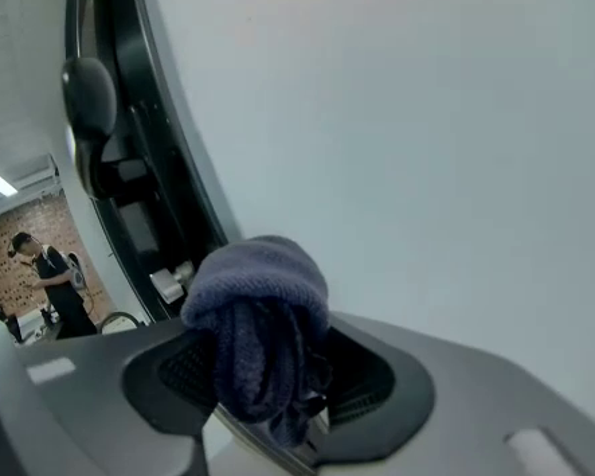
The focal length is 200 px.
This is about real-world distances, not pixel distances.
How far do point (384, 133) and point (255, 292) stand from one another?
0.075 m

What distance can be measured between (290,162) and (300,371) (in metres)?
0.094

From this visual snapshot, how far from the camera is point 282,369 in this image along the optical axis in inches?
3.44

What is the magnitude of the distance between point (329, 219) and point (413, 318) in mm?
57

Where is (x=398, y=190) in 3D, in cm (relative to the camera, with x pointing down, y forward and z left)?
(-1.5, 6.3, -3.4)

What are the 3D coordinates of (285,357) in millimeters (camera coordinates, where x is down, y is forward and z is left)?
(55, 87, 5)

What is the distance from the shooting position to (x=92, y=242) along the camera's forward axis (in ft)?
5.457

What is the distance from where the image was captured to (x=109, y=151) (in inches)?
4.89

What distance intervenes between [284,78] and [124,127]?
140 millimetres

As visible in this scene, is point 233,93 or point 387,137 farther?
point 233,93

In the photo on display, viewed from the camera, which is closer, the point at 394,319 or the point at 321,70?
the point at 321,70

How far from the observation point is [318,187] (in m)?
0.079

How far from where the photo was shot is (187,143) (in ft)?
0.349

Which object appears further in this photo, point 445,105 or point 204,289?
point 204,289

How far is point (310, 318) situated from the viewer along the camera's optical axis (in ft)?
0.287

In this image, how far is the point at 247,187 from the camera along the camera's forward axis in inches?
3.93

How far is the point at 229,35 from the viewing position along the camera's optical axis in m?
0.063

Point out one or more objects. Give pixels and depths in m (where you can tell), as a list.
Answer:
- glass (425,104)
- distant person (50,277)
- bunched blue-grey cloth (257,326): 0.085 m
